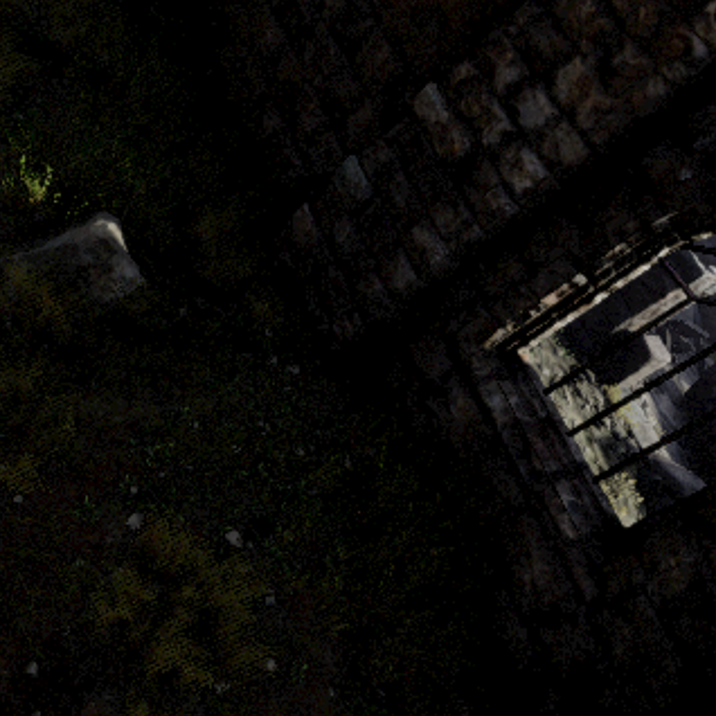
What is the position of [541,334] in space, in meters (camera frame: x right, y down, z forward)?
(1.46, -0.24, 5.72)

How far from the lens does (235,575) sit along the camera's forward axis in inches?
186

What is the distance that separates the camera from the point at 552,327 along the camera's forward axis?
5671 millimetres

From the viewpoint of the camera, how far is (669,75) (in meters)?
4.40

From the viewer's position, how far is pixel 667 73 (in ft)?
14.5

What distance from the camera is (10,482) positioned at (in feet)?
13.9

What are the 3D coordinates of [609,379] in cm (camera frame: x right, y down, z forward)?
(350, 19, 1008)

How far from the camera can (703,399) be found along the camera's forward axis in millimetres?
12389

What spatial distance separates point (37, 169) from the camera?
19.0ft

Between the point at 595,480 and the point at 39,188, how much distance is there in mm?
4698

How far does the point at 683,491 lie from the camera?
9.50 m

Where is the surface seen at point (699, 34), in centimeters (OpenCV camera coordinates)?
(222, -211, 427)

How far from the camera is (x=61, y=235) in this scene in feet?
17.6
